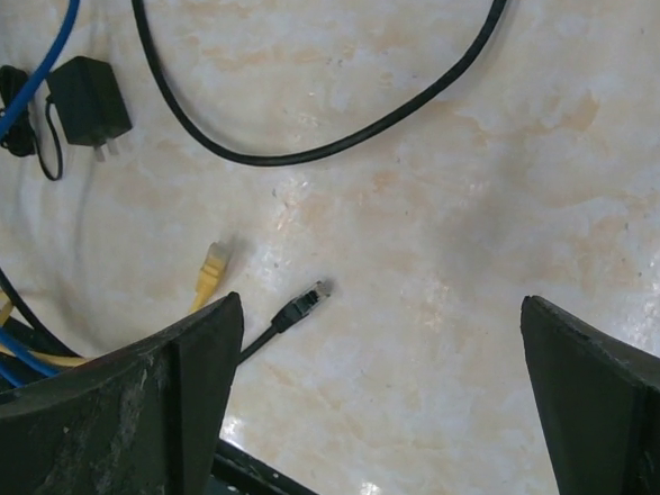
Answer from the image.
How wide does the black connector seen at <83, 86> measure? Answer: 40 mm
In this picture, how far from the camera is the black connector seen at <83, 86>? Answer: 311 mm
